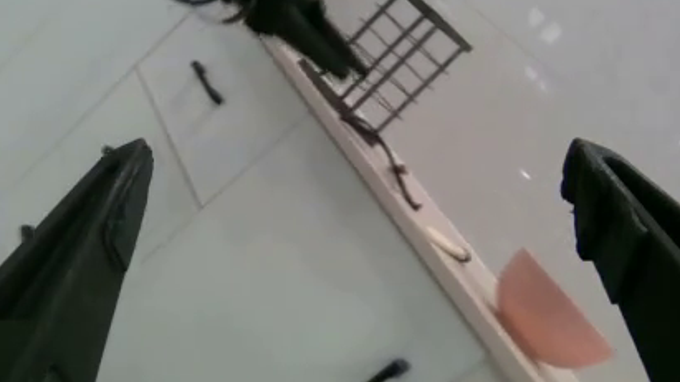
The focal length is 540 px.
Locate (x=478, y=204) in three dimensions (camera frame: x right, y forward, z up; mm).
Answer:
(305, 1217, -28)

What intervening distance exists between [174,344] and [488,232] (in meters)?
0.722

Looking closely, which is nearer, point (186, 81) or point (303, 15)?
point (303, 15)

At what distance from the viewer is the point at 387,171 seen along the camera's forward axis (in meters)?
0.703

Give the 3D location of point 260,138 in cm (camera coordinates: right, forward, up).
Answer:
(-11.8, 78.0, 7.8)

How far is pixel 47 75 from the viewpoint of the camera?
1163 mm

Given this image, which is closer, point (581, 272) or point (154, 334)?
point (154, 334)

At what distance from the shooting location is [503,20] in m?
1.335

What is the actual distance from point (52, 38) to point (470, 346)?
45.81 inches

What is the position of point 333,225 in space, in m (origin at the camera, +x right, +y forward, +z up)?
(-0.011, 0.666, -0.042)

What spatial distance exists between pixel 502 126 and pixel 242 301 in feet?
2.623

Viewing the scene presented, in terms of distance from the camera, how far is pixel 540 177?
1.170m

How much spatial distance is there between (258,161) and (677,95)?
865 millimetres

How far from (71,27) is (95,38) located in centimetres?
11.8

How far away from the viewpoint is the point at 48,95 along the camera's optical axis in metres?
1.130

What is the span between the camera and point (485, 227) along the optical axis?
119.4 cm

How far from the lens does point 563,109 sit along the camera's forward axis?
119.1 centimetres

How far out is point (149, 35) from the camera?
3.343 feet

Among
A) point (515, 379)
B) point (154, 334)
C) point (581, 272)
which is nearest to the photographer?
point (515, 379)

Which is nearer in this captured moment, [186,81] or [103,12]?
[186,81]

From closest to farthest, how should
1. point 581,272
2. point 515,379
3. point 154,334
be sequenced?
point 515,379, point 154,334, point 581,272

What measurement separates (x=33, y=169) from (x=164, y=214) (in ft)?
1.377

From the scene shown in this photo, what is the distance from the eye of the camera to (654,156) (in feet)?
3.520
